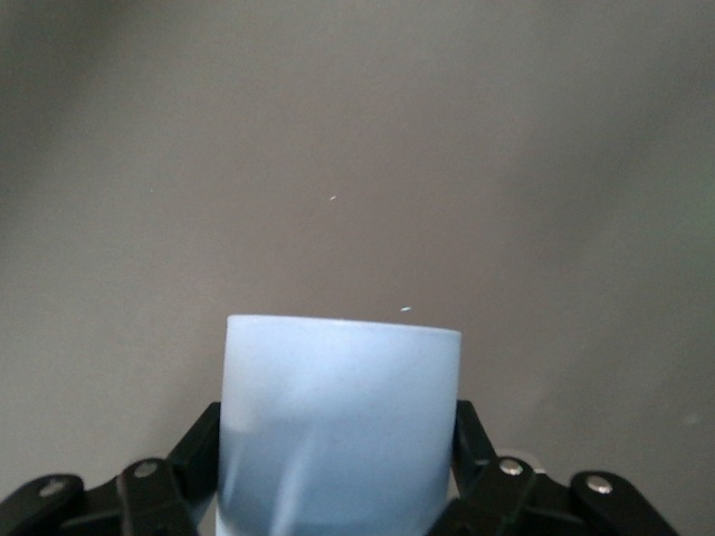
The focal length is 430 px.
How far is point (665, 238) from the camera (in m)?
0.498
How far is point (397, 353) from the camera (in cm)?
10.8
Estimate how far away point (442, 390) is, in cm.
11.8
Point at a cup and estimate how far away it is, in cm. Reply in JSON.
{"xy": [339, 407], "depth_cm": 10.5}
